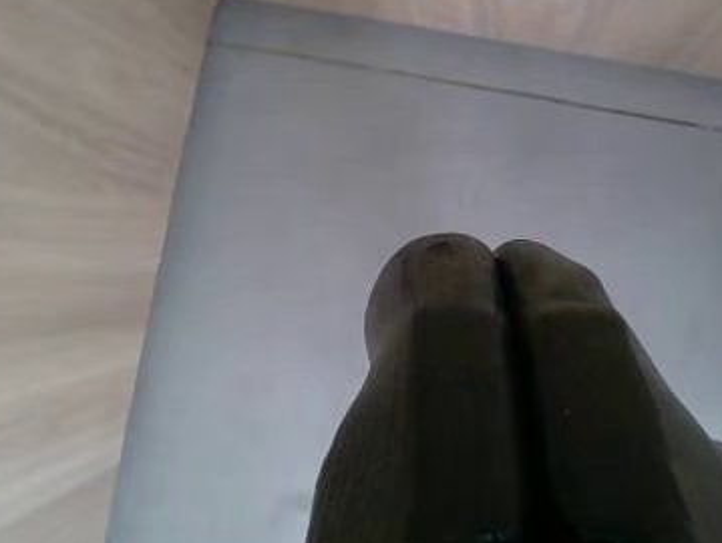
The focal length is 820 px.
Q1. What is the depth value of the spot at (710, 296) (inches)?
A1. Approximately 24.3 in.

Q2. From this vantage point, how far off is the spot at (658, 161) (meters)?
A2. Estimated at 0.618 m.

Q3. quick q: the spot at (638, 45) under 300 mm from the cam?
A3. No

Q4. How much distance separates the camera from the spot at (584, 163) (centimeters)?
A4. That's 62.6 cm.

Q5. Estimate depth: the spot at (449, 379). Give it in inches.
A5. It's roughly 2.6 in from the lens.

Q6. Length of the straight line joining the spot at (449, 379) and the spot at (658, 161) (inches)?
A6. Estimated: 23.8 in.

